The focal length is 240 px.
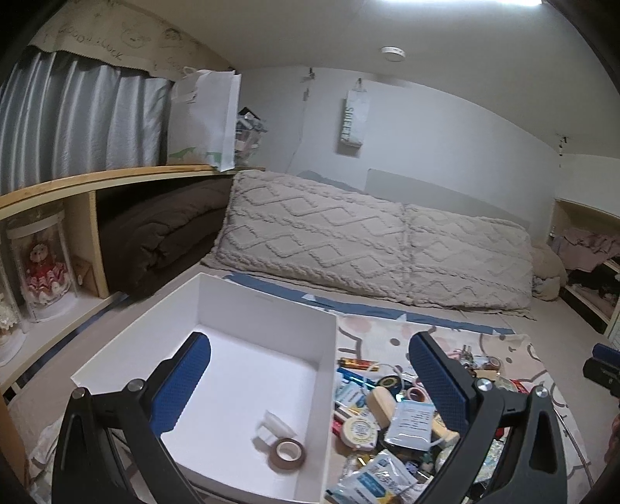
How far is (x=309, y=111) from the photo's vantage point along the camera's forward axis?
1090mm

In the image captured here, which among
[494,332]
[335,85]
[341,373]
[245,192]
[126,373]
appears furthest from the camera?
[335,85]

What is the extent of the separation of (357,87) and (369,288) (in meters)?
1.060

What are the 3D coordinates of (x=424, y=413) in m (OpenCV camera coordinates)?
(0.180, 0.226, 0.282)

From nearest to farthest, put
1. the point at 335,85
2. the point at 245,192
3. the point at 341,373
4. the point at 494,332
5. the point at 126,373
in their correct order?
the point at 126,373 < the point at 341,373 < the point at 494,332 < the point at 245,192 < the point at 335,85

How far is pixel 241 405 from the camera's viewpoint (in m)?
0.303

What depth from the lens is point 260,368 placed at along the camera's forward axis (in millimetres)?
385

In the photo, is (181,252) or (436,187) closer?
(181,252)

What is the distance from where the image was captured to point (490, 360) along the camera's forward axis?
0.410 metres

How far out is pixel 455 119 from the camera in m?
0.945

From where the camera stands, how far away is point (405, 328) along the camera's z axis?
533 millimetres

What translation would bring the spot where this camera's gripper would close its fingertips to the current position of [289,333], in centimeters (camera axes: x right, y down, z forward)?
(-3.2, 8.7, 28.8)

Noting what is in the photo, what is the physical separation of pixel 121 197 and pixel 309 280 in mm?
664

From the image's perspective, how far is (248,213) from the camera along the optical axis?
0.758 metres

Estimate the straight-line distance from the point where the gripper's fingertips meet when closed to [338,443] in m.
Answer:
0.268

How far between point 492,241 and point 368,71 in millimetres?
1050

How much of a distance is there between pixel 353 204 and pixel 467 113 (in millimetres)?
994

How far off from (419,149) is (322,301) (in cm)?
100.6

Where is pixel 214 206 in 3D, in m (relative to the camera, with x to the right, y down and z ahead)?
(-0.297, -0.191, 0.707)

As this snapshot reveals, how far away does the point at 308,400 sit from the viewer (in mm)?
343

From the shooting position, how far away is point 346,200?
0.815 metres

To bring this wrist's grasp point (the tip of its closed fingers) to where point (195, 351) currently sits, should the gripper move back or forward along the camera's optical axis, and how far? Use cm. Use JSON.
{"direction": "back", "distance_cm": 3.9}

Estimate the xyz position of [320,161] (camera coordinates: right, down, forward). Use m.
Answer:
(0.070, -0.560, 1.189)

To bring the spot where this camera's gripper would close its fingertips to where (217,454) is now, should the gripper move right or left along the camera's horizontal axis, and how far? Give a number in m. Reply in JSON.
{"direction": "left", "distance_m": 0.114}

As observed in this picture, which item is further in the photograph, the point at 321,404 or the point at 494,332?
the point at 494,332

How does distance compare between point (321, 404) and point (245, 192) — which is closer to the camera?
point (321, 404)

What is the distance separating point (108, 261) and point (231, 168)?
0.584 m
